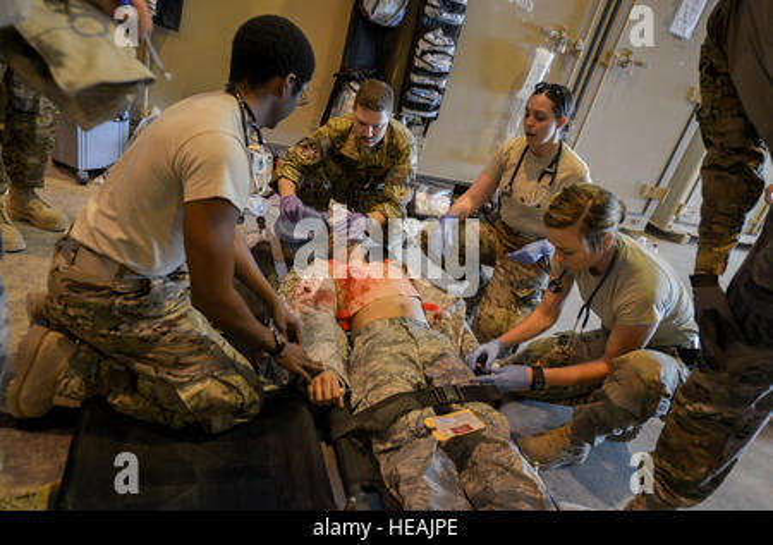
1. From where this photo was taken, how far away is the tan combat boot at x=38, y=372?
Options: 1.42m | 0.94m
1.42m
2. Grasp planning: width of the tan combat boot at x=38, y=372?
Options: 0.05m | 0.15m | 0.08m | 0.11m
0.11m
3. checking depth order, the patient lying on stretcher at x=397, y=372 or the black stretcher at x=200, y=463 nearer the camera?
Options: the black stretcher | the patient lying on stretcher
the black stretcher
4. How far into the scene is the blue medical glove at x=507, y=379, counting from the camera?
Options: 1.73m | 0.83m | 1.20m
1.73m
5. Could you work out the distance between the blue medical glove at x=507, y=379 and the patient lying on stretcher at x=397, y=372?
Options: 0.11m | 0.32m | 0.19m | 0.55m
0.32m
